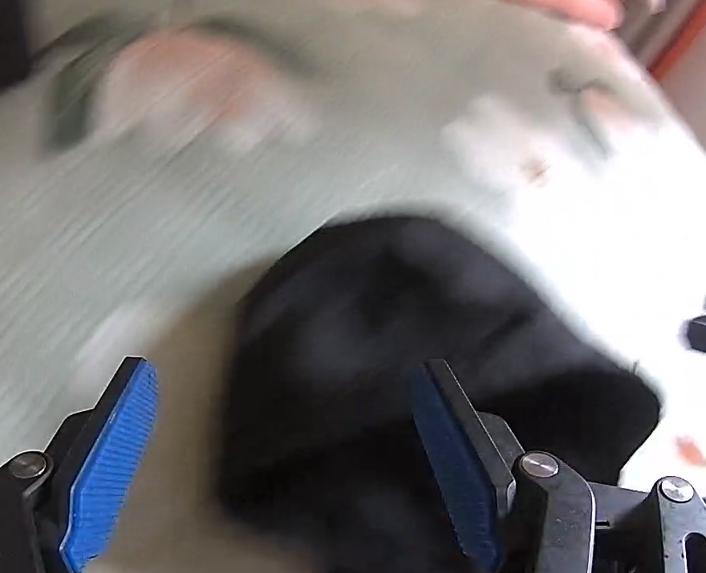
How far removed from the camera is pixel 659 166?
606 mm

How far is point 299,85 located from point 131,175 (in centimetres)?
16.8

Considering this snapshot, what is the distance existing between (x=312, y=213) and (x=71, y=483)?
27.1 centimetres

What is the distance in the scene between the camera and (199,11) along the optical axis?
381mm

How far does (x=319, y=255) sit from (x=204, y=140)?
0.129 m

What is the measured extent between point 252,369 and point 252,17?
1.119ft

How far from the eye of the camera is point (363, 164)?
36.5 cm

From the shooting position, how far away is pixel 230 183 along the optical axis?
1.016 feet

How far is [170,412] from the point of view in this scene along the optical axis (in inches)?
9.02

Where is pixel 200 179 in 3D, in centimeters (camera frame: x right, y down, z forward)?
(-9.7, -6.8, 30.2)

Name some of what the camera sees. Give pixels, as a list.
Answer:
- hood (379, 315)

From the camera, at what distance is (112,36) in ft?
1.083

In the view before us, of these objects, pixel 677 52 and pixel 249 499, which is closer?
pixel 249 499

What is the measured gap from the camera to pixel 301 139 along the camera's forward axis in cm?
35.2

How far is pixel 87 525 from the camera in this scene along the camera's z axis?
6.7 cm

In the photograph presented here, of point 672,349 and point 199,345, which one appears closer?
point 199,345

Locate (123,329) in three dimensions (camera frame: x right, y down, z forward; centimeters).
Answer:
(-11.9, 2.5, 24.0)

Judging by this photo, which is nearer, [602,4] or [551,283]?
[551,283]
